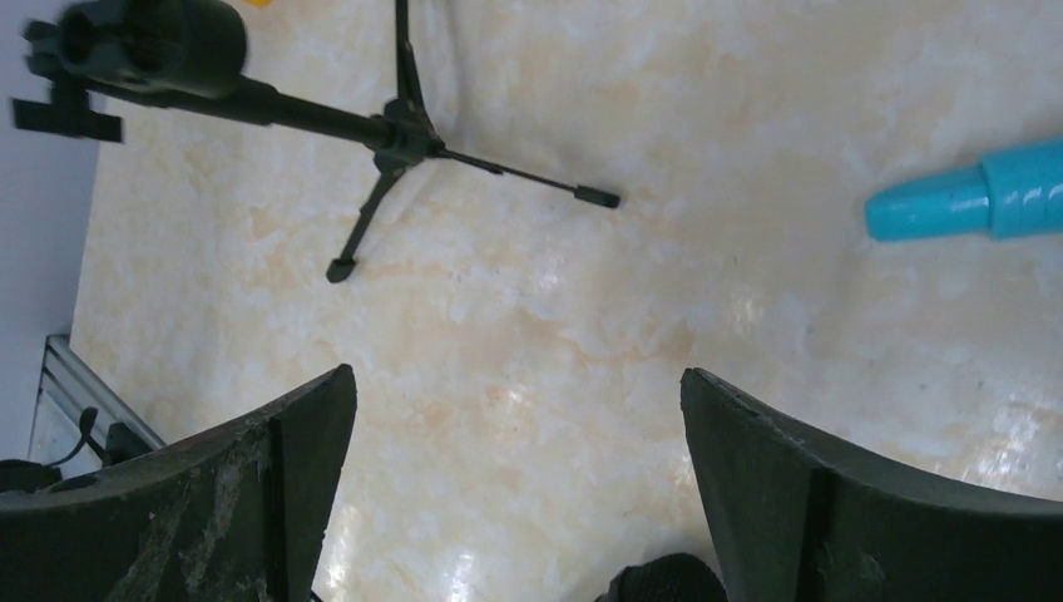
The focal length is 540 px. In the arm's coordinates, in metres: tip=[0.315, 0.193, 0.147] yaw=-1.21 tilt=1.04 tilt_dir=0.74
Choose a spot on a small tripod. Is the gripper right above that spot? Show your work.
Small tripod: at (153, 53)
Going straight down, the gripper lands at: (667, 362)
Offset right in the picture ≈ -0.088 m
Offset up in the picture ≈ 0.092 m
Picture right, in the arm's axes = (cos(yaw), sin(yaw)) = (cos(-1.21), sin(-1.21)) = (0.353, -0.936)
Picture up, in the arm's axes = (-sin(yaw), cos(yaw)) = (0.936, 0.353)
Move = offset right × picture right + offset up × picture up = -0.088 × (0.353, -0.936) + 0.092 × (0.936, 0.353) = (0.055, 0.115) m
New position = tip + move = (0.315, 0.193) + (0.055, 0.115) = (0.370, 0.308) m
Length of the move = √(0.055² + 0.115²) = 0.127 m
Lined up (within 0.02 m)? 0.127 ≥ 0.02, so no
